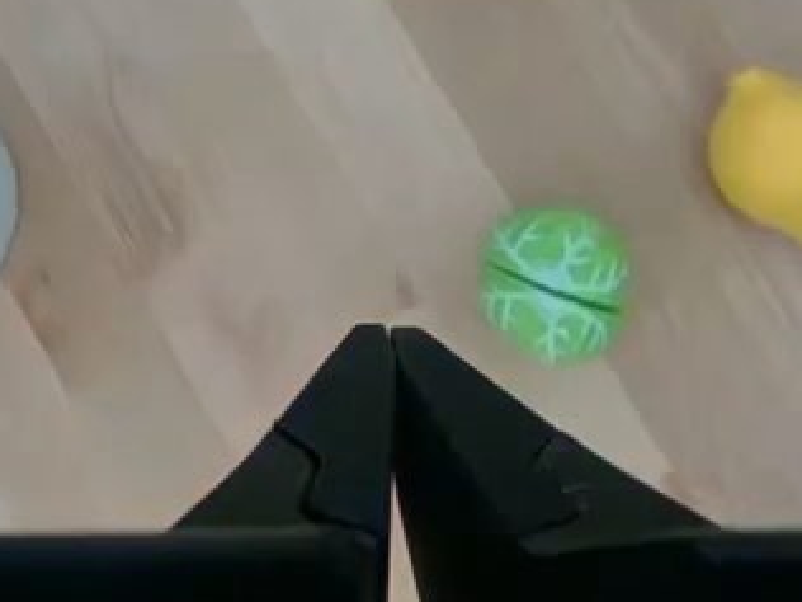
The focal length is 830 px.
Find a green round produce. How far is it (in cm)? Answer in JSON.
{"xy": [554, 257], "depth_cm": 26.2}
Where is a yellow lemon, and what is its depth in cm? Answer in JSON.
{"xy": [785, 138], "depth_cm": 25.1}
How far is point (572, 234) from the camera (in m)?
0.263
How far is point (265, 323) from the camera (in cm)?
31.7
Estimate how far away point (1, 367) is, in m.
0.335
